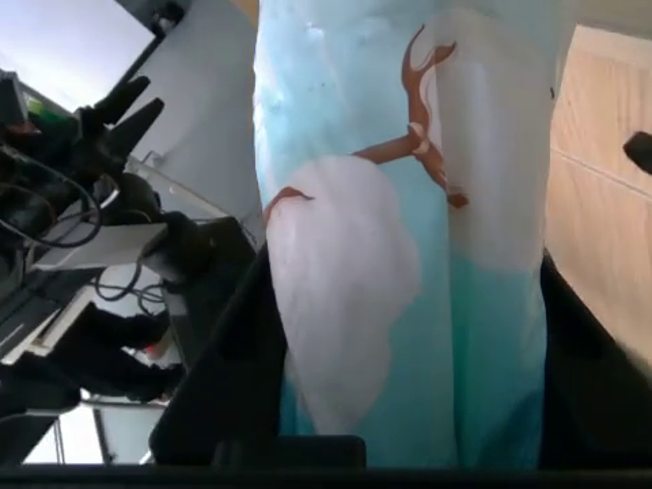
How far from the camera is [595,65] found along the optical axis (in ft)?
0.731

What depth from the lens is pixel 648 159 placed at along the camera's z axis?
24.8cm

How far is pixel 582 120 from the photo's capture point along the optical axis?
0.921 ft

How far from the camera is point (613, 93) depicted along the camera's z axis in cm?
22.9

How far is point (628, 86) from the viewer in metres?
0.215

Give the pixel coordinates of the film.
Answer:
(405,232)

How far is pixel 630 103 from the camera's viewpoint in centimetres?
22.5
